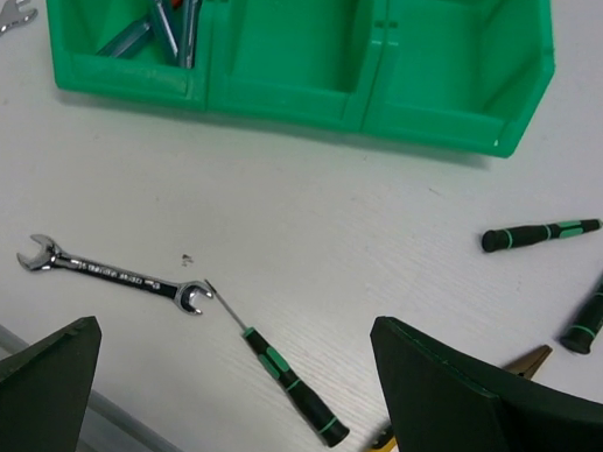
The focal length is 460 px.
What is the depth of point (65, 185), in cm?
36.2
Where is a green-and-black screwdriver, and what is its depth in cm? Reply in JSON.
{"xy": [497, 240], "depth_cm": 34.7}
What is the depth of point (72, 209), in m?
0.36
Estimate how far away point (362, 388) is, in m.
0.33
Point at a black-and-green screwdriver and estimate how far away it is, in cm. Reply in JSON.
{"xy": [306, 398], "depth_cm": 31.3}
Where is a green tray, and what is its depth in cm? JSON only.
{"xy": [437, 59], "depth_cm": 40.5}
